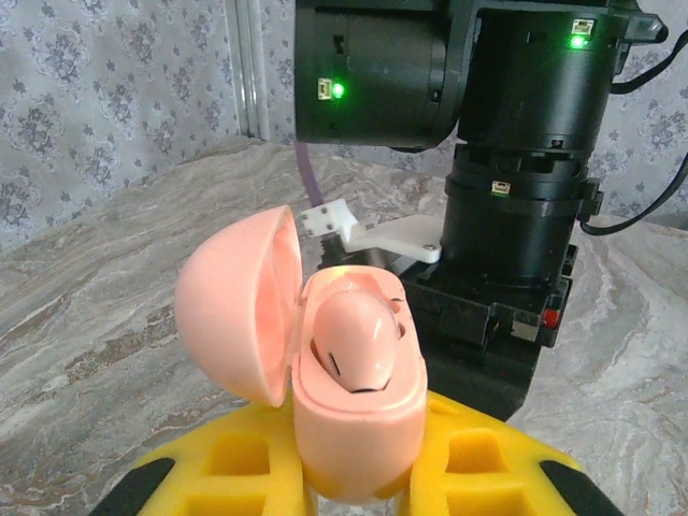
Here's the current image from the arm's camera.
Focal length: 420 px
Q1. Not the length, the width: how wide is the pink earbud at (355, 325)? (Unit: millimeters) Roughly is fine. Answer in a sentence.
A1. Measured across, the pink earbud at (355, 325) comes to 12 mm.

Q2. If I'm looking through this camera, how far away is the pink earbud at (355, 325)? (Unit: millimeters) Roughly is fine. Answer in a sentence.
A2. As far as I can tell, the pink earbud at (355, 325) is 59 mm from the camera.

Q3. So how far away from us is the pink plastic charging case at (244, 311) in this picture? (Unit: millimeters) Roughly is fine. Answer in a sentence.
A3. The estimated depth of the pink plastic charging case at (244, 311) from the camera is 59 mm.

